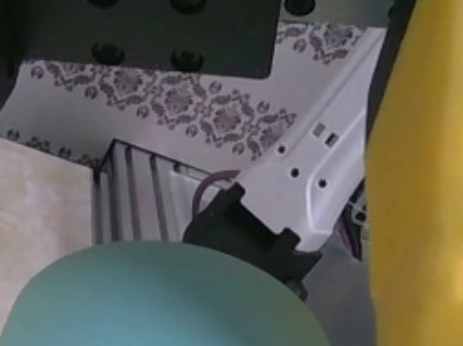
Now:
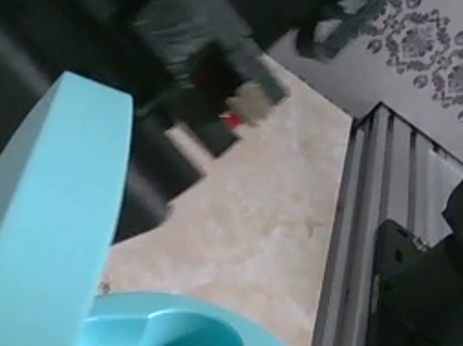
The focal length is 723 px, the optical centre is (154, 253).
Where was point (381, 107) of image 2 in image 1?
[116, 143]
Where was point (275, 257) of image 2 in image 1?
out of view
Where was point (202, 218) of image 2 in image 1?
out of view
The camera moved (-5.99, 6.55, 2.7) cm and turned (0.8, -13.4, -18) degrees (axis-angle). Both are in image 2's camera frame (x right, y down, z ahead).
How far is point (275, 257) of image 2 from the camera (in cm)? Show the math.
Same point in image 1: out of view, so can't triangulate
Depth by eye ≈ 48.7 cm
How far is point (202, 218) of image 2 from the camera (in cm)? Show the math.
Same point in image 1: out of view, so can't triangulate
Depth by eye ≈ 47.0 cm
